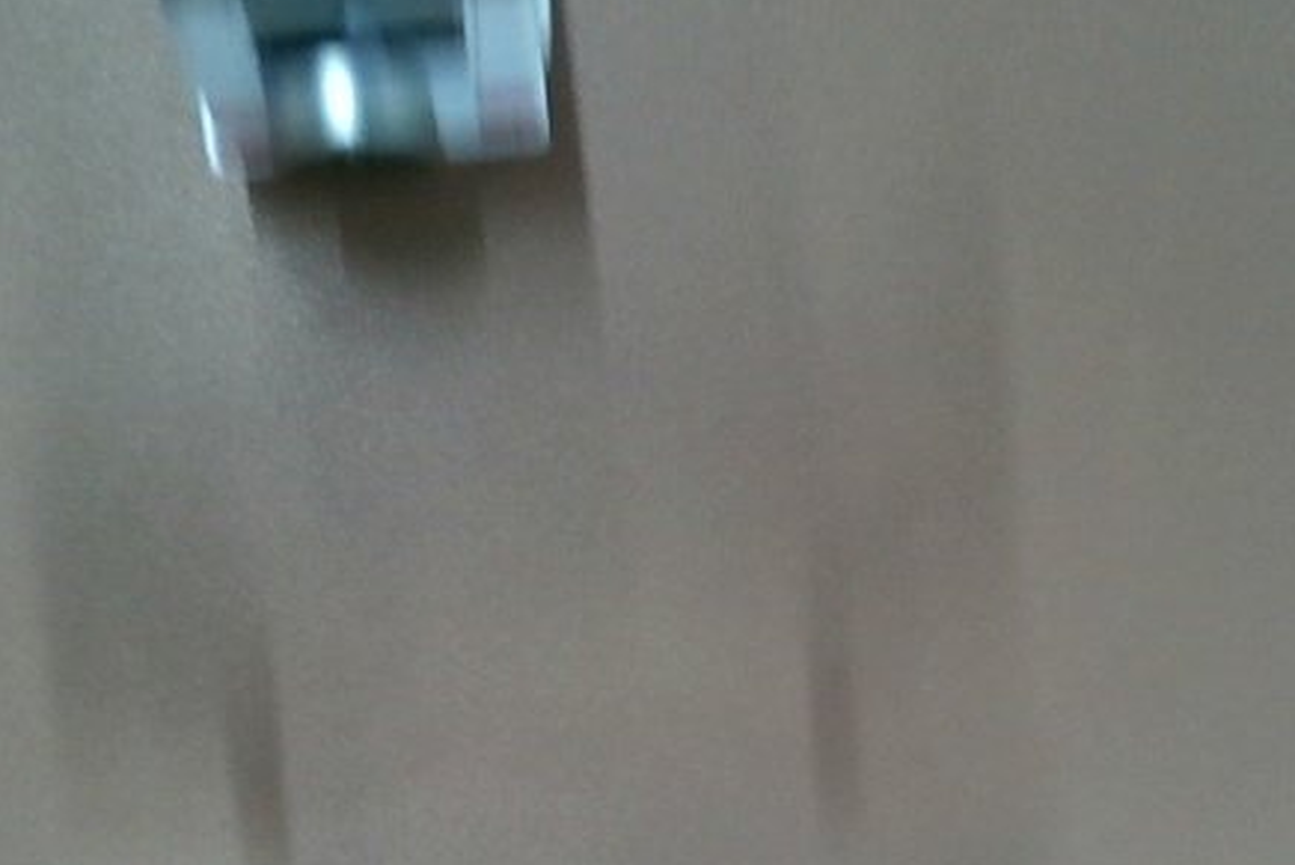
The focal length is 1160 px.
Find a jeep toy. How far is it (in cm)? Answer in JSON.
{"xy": [369, 31], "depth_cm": 14.7}
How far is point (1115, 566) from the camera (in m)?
0.198
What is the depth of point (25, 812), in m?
0.179
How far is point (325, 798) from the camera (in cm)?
18.4
